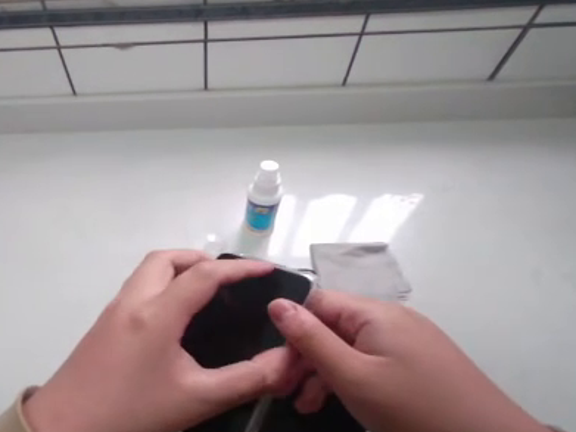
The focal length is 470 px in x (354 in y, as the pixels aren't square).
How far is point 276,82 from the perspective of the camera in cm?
51.5

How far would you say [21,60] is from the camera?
0.429 m

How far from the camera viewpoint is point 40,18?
38.7 centimetres

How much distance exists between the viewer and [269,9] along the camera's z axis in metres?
0.426
